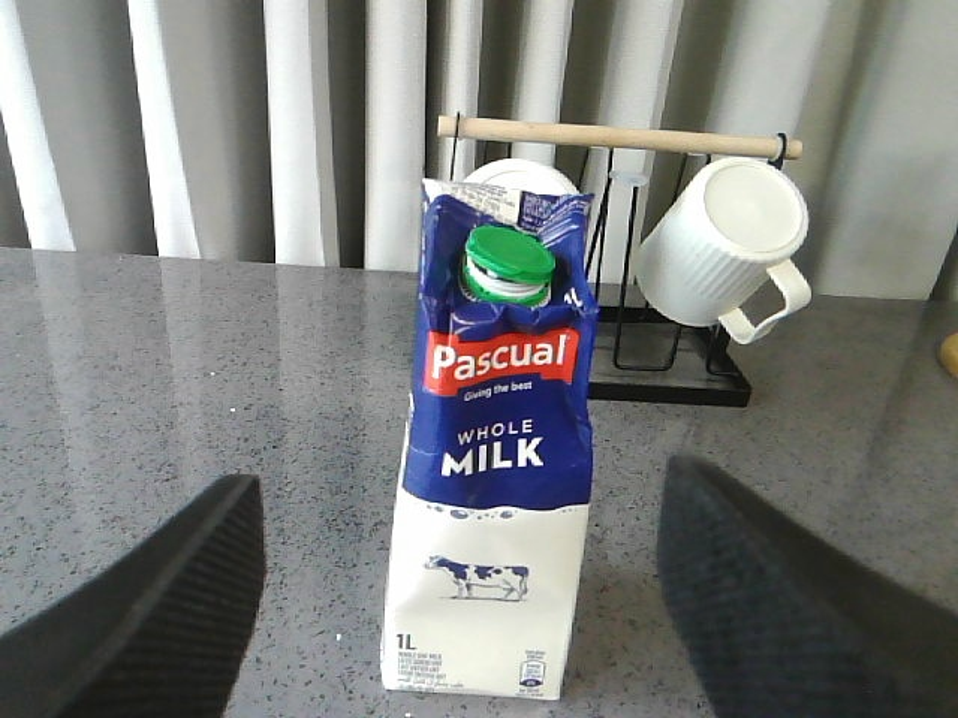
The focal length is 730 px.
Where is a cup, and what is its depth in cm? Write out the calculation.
Pixel: (729, 232)
Edge pixels: (685, 323), (794, 185)
Span in the image = sqrt((794 - 685)^2 + (323 - 185)^2) = 176 px
Real span ≈ 11.5 cm
Depth = focal length * real span / span in the image = 730 * 11.5 / 176 = 47.7 cm
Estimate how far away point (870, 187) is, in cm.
68.6
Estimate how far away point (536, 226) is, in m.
0.265
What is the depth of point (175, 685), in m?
0.078
